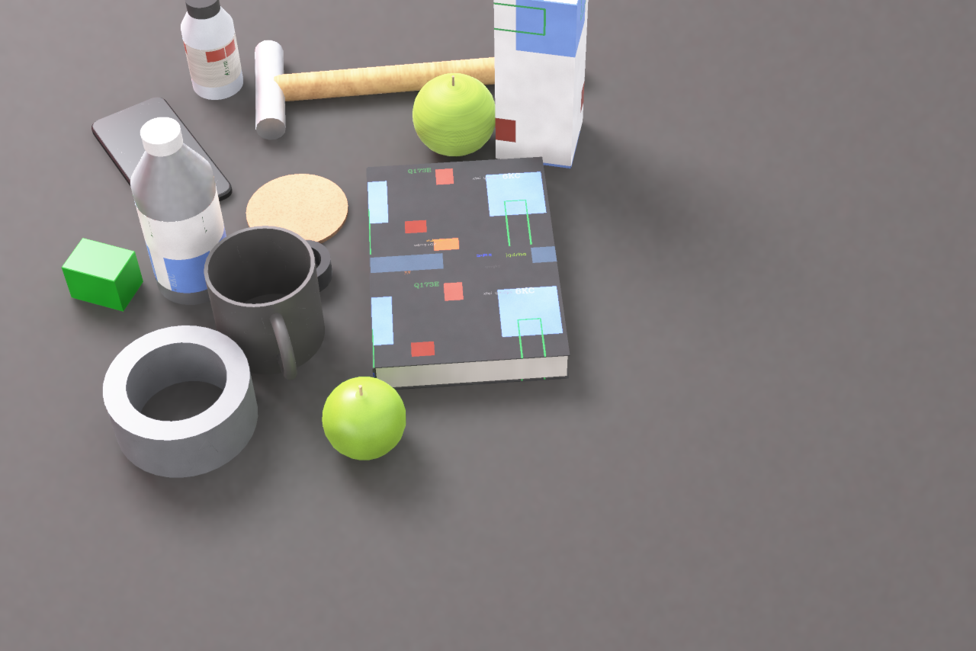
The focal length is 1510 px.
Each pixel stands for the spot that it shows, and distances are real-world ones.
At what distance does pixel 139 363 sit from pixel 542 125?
409 millimetres

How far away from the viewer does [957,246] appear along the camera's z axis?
1287 millimetres

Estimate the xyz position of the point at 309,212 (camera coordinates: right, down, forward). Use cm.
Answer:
(-15.6, -9.9, 131.8)

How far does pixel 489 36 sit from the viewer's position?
4.844ft

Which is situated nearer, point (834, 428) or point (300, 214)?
point (834, 428)

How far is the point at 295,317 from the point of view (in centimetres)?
116.9

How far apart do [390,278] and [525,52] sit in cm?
22.2

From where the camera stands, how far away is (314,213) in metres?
1.32

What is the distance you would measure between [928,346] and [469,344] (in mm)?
370

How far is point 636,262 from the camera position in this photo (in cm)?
128.0

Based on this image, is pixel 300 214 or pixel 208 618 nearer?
pixel 208 618

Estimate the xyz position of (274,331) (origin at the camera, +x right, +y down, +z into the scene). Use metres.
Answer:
(-0.161, 0.005, 1.145)

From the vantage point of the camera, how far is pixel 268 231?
1.20m

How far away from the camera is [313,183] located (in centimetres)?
134.1

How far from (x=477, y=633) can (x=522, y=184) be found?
417mm

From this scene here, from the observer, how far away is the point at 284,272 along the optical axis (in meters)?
1.24

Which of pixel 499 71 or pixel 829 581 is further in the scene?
pixel 499 71
